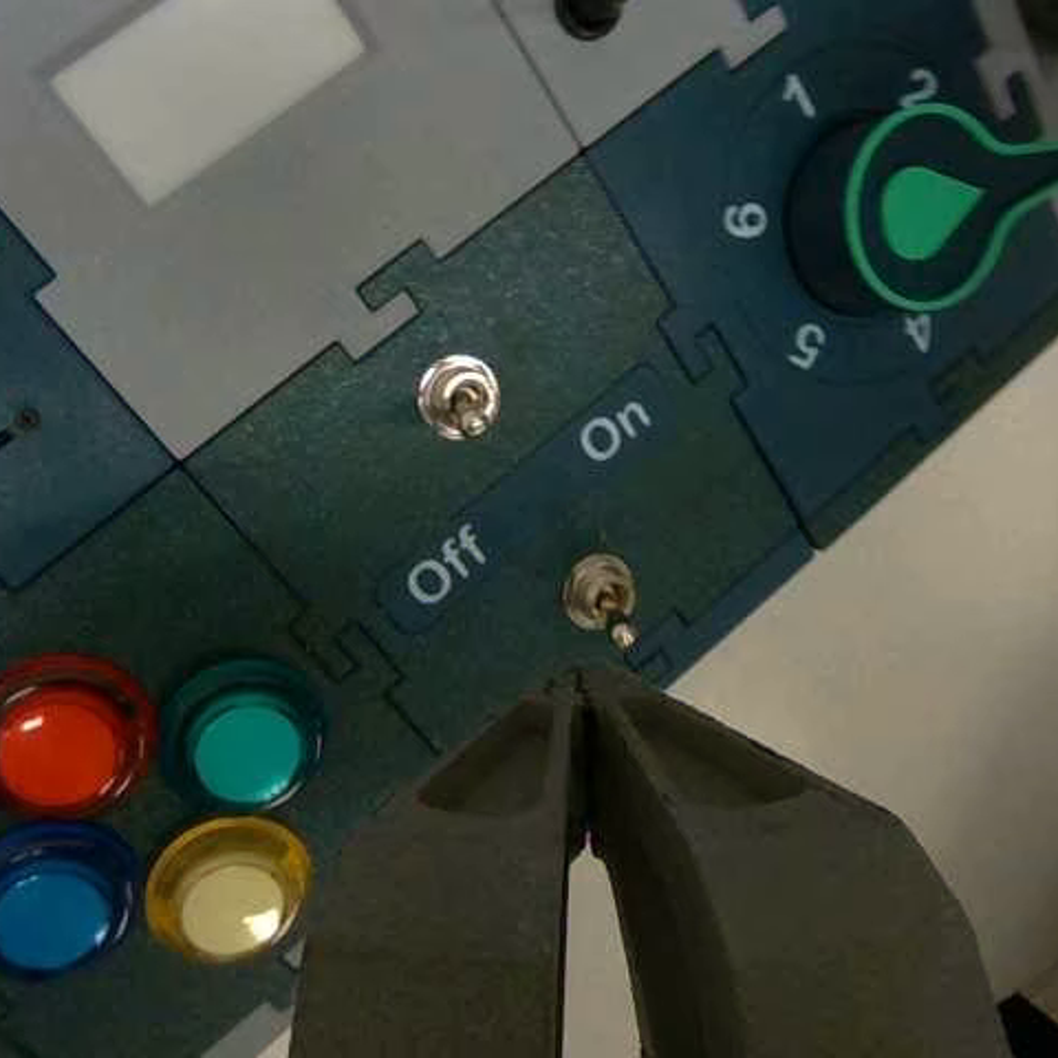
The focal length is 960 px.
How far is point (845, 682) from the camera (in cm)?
35.2
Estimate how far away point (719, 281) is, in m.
0.21
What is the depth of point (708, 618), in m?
0.22
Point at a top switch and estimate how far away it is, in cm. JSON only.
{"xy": [457, 397], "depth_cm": 19.2}
